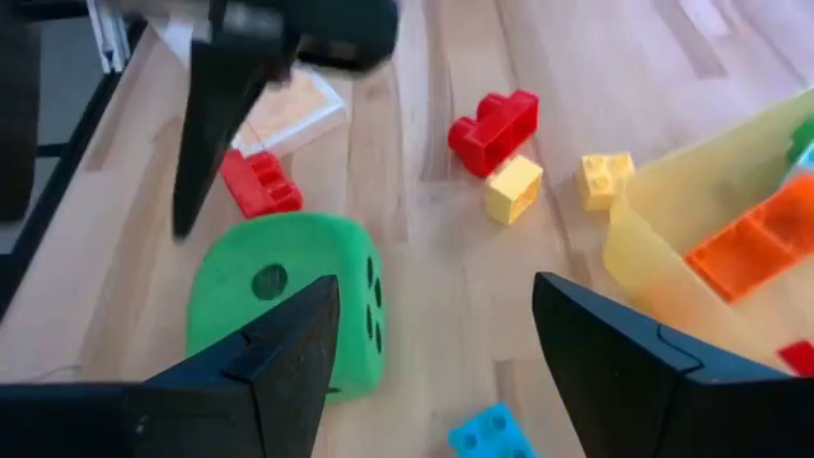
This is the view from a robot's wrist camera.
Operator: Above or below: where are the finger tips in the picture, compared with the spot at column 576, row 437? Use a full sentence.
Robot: The finger tips appear above the spot at column 576, row 437 in the picture.
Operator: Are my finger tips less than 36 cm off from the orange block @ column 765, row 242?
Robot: yes
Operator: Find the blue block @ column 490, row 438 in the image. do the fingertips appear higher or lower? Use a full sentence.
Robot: The fingertips are higher in the image.
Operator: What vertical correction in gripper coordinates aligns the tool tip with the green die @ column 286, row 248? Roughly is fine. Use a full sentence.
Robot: The up/down move of the end effector in its own frame that lines it up with the green die @ column 286, row 248 is 2 cm down.
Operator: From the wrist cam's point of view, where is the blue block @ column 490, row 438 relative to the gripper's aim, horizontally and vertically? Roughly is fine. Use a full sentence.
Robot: Lining the jaws up with the blue block @ column 490, row 438 requires a translation of 3 cm to the right and 11 cm down.
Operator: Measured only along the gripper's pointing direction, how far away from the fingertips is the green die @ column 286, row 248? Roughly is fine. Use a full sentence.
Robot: The approach-axis offset between the TCP and the green die @ column 286, row 248 is 8 cm.
